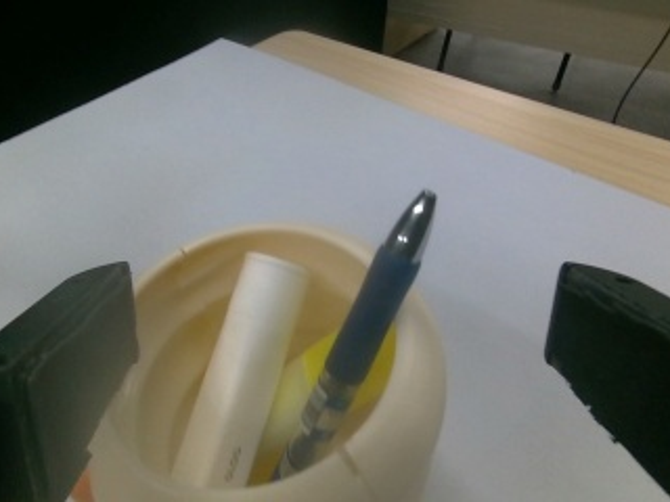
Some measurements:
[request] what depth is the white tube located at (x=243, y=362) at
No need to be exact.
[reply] 15 centimetres
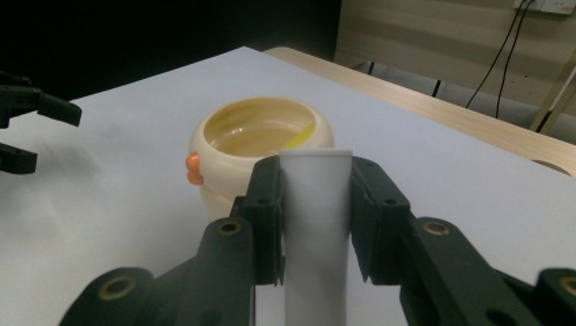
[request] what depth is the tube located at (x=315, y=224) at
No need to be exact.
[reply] 9 centimetres
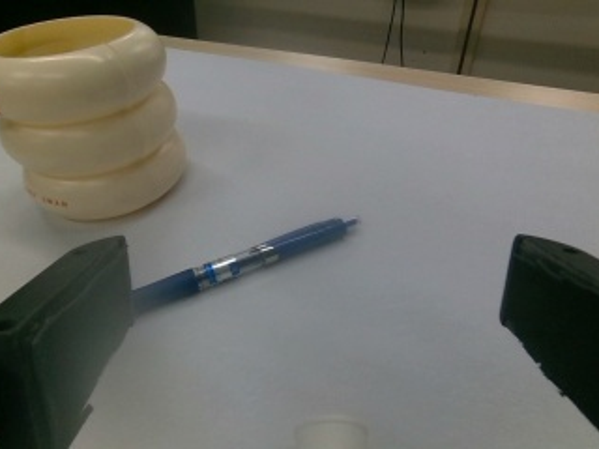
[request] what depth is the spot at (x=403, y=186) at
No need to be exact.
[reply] 27 centimetres
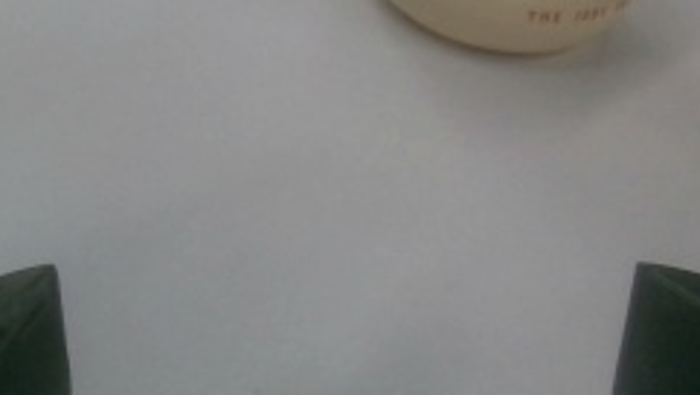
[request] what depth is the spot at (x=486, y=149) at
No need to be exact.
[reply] 21 centimetres
